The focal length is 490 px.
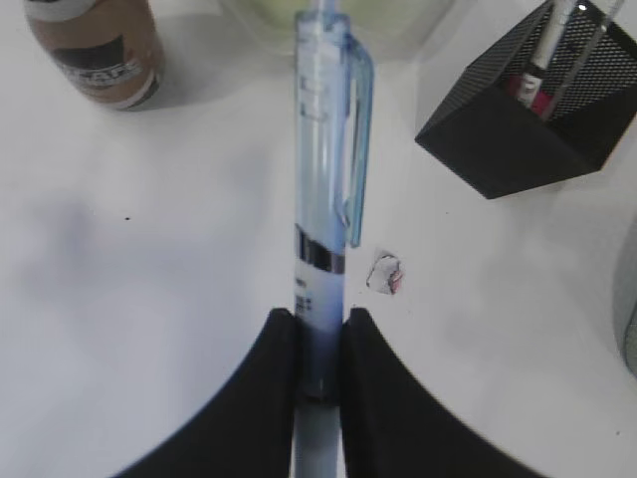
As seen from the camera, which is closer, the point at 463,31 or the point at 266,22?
the point at 266,22

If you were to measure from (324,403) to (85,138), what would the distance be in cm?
26.5

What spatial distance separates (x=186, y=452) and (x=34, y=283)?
10.92 inches

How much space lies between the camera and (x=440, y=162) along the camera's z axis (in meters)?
0.349

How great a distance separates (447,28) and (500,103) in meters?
0.133

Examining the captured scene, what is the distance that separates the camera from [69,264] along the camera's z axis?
11.82 inches

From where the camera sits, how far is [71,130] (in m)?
0.308

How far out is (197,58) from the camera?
0.327m

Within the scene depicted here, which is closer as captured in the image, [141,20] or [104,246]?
[141,20]

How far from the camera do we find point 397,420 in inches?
2.85

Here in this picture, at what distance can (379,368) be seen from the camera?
3.46 inches

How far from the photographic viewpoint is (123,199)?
0.310 meters

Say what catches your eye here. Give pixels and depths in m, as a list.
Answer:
- holder (528, 111): 0.244 m
- light blue pen (320, 149): 0.097 m

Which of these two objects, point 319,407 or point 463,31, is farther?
point 463,31

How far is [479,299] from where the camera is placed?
13.58 inches

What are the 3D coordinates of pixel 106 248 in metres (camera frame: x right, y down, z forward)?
(-0.133, 0.018, 0.305)

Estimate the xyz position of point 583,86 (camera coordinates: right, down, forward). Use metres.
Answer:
(0.161, -0.082, 0.301)

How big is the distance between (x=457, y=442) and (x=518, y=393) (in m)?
0.315
